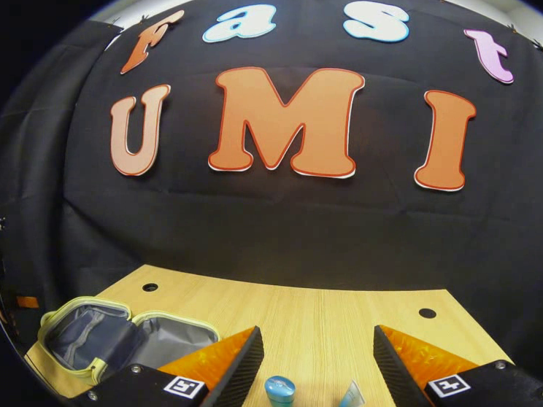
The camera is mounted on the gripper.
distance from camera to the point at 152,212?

roughly 656 mm

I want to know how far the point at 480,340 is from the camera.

roughly 340 mm

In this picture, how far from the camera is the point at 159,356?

roughly 336 mm

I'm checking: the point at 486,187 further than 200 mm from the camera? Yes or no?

yes

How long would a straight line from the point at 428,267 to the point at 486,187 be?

roughly 309 mm

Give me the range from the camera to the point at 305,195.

roughly 552 mm

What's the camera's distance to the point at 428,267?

roughly 545 mm

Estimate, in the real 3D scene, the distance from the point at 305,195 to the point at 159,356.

roughly 508 mm

